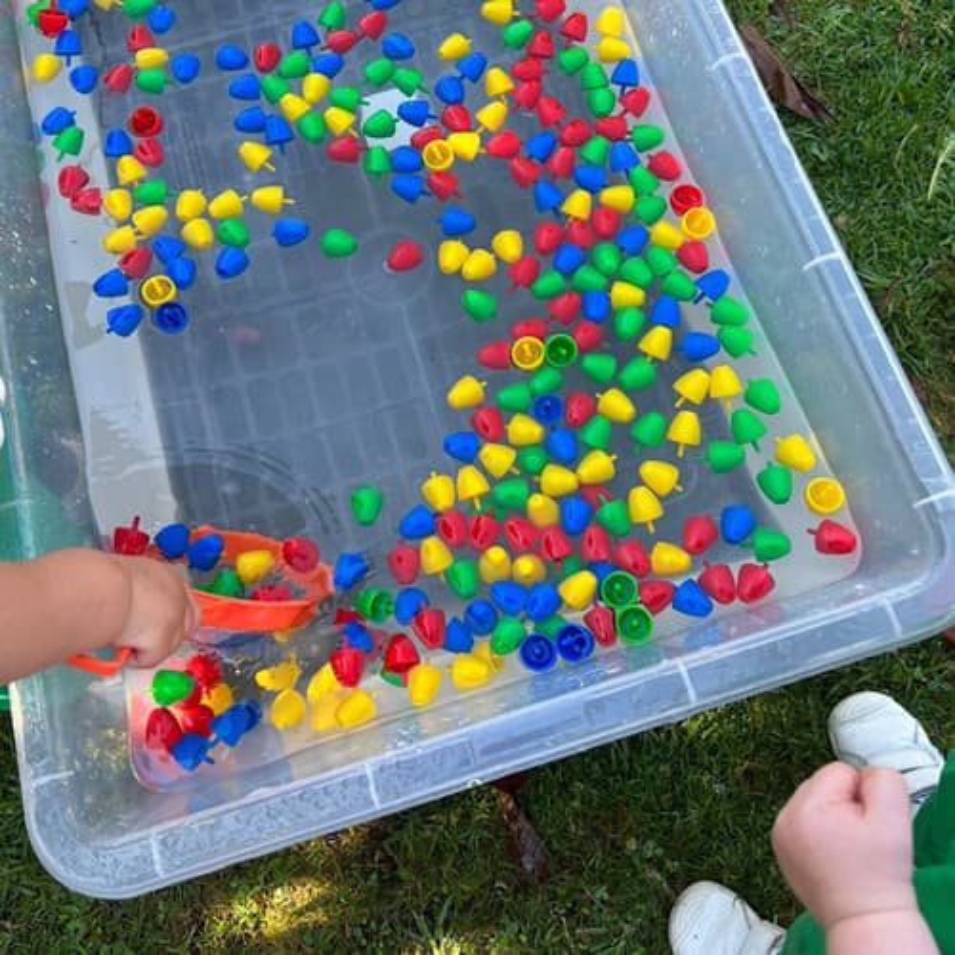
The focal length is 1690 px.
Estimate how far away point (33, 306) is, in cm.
140.2
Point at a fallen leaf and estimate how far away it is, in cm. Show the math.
Position in the image: (782, 79)
Edges: (740, 25), (818, 121)
Span in the image = √((818 − 740)² + (121 − 25)²) = 124 px
Actual span ≈ 11.0 cm
Depth = focal length × actual span / span in the image = 1690 × 11.0 / 124 = 149.9 cm
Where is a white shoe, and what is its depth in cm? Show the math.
Position in the image: (885, 742)
Edges: (835, 707), (936, 778)
Span in the image = √((936 − 835)² + (778 − 707)²) = 123 px
Actual span ≈ 9.5 cm
Depth = focal length × actual span / span in the image = 1690 × 9.5 / 123 = 130.5 cm
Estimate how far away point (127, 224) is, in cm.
144.0
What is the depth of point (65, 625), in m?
1.085
